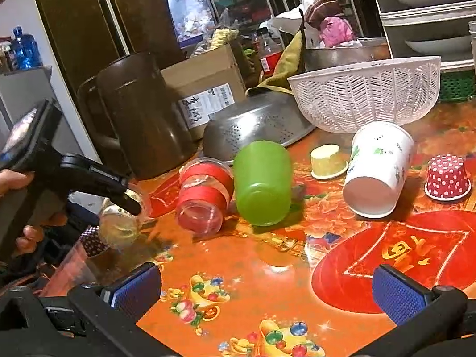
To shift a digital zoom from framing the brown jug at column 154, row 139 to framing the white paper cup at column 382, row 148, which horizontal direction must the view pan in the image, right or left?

right

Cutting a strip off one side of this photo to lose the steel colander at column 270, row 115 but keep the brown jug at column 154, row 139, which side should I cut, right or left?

right

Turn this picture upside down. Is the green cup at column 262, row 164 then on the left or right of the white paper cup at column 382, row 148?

right

